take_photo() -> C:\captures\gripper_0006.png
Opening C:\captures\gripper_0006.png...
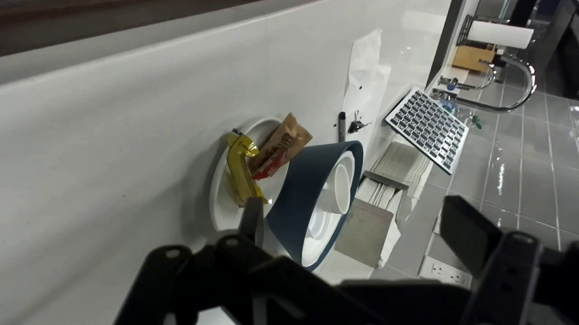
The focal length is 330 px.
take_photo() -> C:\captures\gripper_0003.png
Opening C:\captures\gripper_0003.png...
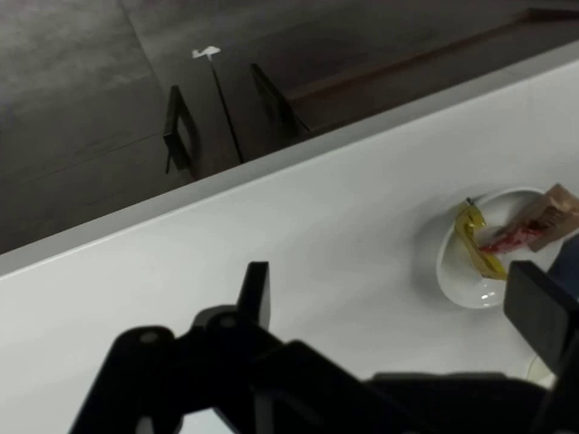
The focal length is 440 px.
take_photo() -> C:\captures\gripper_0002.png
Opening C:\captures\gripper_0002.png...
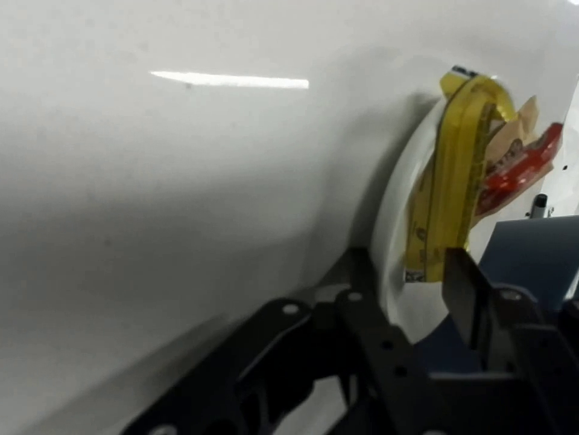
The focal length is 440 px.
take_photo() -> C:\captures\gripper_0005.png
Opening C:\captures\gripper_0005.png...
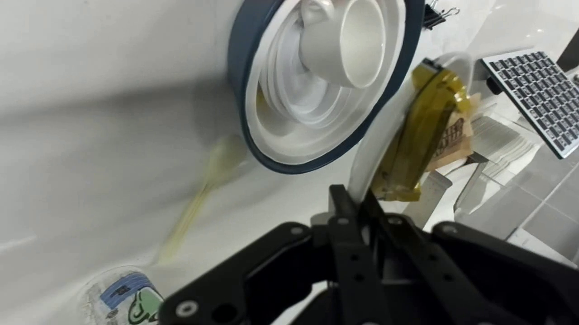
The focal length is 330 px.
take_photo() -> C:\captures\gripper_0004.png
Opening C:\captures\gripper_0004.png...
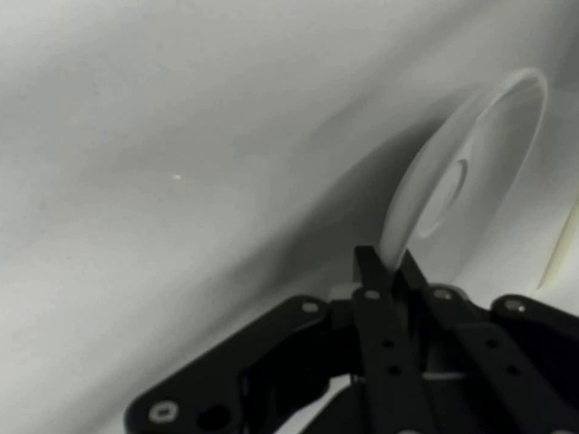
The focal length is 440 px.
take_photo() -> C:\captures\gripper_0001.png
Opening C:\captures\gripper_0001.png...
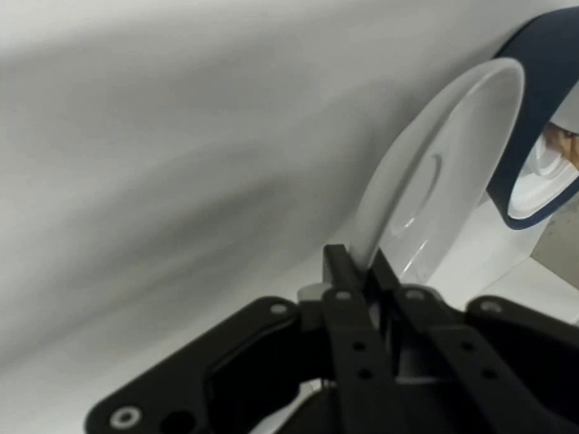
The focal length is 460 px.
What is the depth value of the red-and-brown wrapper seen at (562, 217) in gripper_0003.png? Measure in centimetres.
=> I'd say 34.4cm.
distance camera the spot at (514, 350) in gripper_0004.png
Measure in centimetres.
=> The spot at (514, 350) in gripper_0004.png sits about 9.3cm away.
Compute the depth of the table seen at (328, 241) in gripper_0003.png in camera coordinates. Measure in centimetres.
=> I'd say 35.4cm.
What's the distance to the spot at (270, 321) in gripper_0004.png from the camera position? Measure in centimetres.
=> The camera is 11.3cm from the spot at (270, 321) in gripper_0004.png.
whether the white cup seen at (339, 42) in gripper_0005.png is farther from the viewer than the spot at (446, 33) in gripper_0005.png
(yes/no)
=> no
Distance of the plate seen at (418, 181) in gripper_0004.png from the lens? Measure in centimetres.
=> That's 15.9cm.
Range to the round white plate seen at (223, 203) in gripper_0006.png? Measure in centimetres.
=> Roughly 29.1cm from the viewpoint.
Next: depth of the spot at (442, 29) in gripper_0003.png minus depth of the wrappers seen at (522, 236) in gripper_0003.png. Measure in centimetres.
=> The spot at (442, 29) in gripper_0003.png is 27.3cm farther back.
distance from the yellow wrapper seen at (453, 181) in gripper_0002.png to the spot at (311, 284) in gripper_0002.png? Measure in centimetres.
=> Roughly 6.1cm in a straight line.
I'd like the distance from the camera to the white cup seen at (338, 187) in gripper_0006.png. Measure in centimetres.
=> Maybe 41.3cm.
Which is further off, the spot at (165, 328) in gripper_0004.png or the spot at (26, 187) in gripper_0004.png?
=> Farther: the spot at (165, 328) in gripper_0004.png
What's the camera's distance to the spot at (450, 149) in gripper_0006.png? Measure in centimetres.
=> About 87.2cm.
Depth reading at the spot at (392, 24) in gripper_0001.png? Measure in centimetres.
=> That's 24.9cm.
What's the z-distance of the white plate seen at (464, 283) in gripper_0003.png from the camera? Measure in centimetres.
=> The camera is 40.0cm from the white plate seen at (464, 283) in gripper_0003.png.
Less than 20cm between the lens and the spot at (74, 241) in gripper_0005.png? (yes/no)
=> no
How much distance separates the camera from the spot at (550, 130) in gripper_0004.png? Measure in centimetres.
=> Roughly 26.1cm from the viewpoint.
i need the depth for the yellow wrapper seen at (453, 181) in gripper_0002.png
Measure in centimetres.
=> 14.2cm.
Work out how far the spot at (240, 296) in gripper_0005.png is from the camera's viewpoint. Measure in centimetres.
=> Looks like 8.9cm.
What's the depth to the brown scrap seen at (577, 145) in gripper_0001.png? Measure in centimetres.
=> Looks like 37.2cm.
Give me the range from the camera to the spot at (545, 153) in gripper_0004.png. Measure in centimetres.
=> That's 27.1cm.
